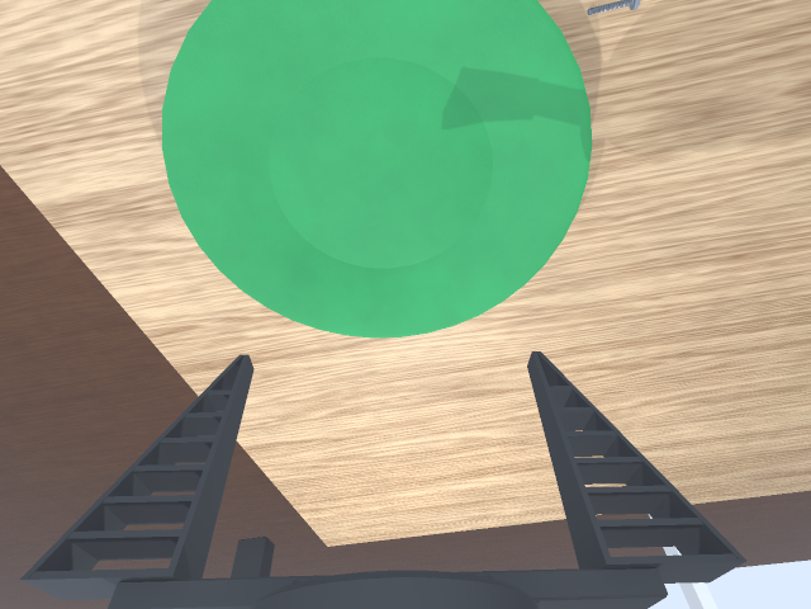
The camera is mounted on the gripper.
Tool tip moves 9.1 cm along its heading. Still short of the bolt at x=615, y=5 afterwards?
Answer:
yes
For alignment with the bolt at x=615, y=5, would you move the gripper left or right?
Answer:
right
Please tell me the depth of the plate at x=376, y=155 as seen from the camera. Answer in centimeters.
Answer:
24.9 cm
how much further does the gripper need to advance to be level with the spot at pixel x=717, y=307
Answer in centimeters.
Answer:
15.1 cm
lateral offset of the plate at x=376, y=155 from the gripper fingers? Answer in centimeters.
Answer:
0.8 cm left
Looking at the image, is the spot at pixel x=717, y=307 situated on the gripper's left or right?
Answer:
right
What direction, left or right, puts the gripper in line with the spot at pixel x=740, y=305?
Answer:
right
